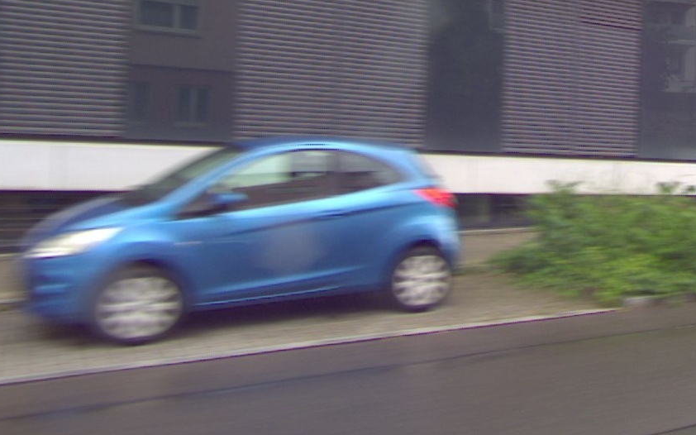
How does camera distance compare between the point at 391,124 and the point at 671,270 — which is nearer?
the point at 671,270

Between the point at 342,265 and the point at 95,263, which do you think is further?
the point at 342,265

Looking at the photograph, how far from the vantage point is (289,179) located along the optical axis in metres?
8.13

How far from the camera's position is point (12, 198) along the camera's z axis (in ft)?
35.2

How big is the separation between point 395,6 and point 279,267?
20.1 ft

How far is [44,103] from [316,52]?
10.9 ft

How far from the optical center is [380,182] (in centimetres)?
736

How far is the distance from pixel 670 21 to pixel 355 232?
9147 millimetres

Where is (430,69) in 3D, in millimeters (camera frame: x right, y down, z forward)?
(1218, -2112, 12108)

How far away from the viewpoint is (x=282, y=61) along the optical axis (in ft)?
37.3

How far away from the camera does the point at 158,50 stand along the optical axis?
1085cm

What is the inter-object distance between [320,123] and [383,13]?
1810mm

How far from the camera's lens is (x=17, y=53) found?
1040cm

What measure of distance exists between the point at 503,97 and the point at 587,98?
1613mm

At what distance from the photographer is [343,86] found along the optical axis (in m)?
11.7

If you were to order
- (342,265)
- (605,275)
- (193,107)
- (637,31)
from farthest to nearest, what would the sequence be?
(637,31)
(193,107)
(605,275)
(342,265)

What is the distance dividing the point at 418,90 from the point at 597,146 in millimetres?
3401

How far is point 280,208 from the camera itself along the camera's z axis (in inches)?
269

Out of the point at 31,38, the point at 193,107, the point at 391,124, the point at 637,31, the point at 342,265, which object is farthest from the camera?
the point at 637,31

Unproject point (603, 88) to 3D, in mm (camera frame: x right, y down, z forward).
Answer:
(4284, -2057, 13180)

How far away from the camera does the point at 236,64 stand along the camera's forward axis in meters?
11.2

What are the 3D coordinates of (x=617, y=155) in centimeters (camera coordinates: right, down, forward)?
(463, -98, 1351)

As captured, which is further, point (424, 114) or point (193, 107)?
point (424, 114)
